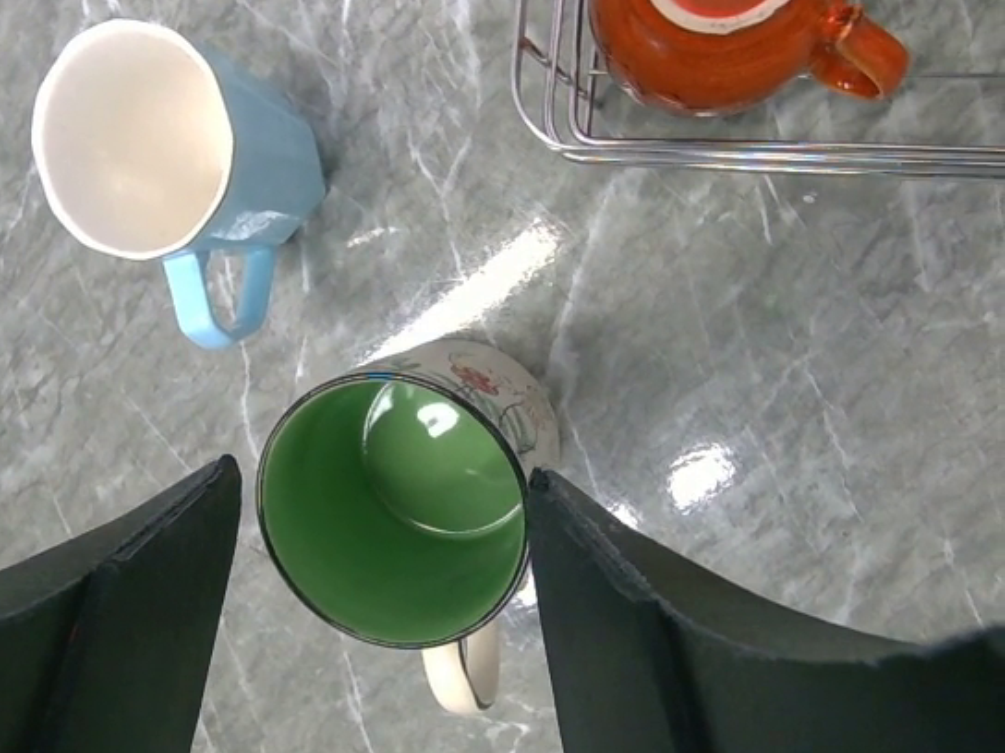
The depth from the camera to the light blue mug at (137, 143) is 28.5 cm.
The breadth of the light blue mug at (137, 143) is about 11.0 cm.
